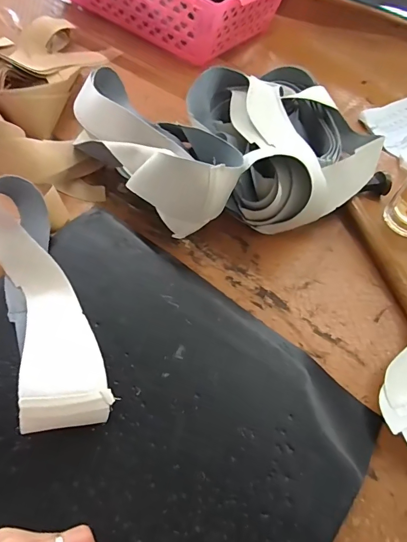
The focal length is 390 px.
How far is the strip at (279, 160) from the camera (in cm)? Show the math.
Edges: (191, 85), (387, 191)
True size ≈ 31.9 cm
Apparent size = √((387 − 191)² + (191 − 85)²) = 223 px
Distance = focal length × true size ÷ apparent size = 390 × 31.9 ÷ 223 = 55.8 cm
